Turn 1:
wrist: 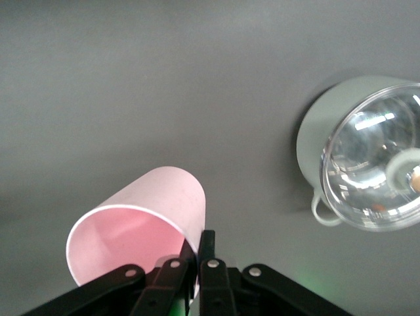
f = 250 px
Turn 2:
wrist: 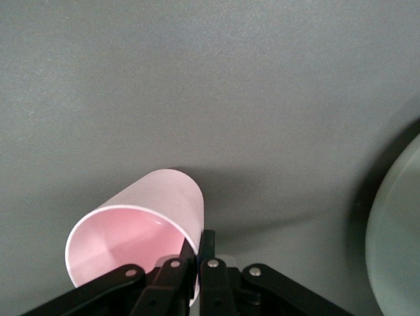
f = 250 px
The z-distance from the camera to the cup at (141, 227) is 18.8 cm.
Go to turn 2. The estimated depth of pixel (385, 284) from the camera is 19.4 cm.
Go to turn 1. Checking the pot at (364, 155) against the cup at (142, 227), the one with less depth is the cup.
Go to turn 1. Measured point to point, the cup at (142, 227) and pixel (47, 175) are 45.3 cm apart.
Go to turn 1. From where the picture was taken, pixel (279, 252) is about 62.9 cm away.
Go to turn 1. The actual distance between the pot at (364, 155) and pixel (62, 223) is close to 67.3 cm.
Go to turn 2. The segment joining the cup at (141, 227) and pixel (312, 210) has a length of 14.7 cm.
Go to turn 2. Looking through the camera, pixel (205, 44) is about 19.5 cm away.
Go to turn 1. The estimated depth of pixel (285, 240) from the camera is 61.7 cm.
